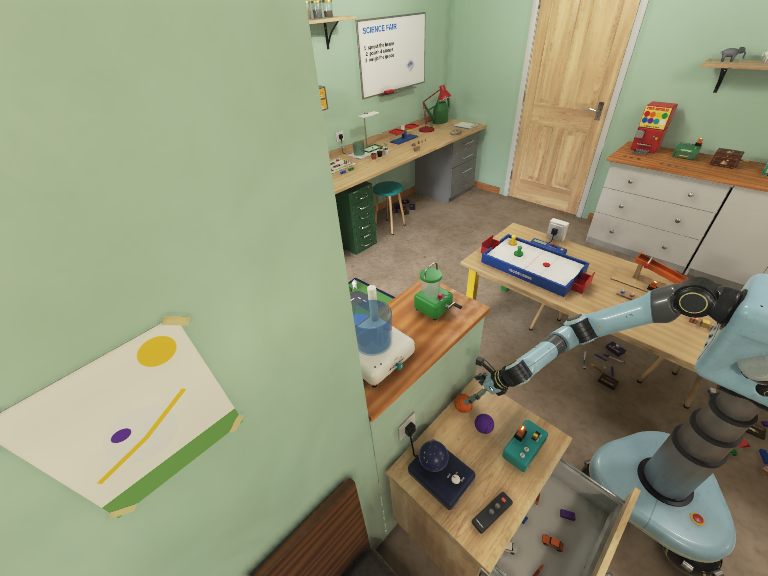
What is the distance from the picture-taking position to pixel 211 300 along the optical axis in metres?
0.535

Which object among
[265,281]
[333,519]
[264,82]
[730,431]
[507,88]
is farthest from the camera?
[507,88]

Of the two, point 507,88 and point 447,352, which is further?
point 507,88

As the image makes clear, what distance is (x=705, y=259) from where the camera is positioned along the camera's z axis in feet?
9.189

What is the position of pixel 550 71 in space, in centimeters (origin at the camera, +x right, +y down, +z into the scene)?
(153.3, -199.3, 335.4)

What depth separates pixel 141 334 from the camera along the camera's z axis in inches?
18.93

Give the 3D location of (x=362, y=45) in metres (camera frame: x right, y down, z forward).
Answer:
(-0.186, -2.101, 3.156)

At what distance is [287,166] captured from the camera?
1.754 feet

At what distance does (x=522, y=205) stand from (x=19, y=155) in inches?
167.59

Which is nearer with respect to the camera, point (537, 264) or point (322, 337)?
point (322, 337)

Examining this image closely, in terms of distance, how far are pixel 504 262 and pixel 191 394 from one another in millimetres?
1932

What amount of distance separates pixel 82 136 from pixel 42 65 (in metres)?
0.061

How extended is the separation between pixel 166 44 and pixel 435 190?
4.060m

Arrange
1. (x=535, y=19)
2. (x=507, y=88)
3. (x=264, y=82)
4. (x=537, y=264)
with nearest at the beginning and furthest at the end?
(x=264, y=82) < (x=537, y=264) < (x=535, y=19) < (x=507, y=88)

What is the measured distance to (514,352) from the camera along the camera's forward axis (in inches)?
96.13

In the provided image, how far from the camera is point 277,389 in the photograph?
718 mm

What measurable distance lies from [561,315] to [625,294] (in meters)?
0.642

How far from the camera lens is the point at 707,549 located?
134.0 centimetres

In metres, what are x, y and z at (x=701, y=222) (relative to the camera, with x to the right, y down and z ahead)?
(2.368, -0.489, 2.718)

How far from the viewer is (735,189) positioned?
2488 mm

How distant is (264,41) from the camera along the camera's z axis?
0.443 meters

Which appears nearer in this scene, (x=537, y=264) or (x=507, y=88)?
(x=537, y=264)

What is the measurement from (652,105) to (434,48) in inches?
83.75
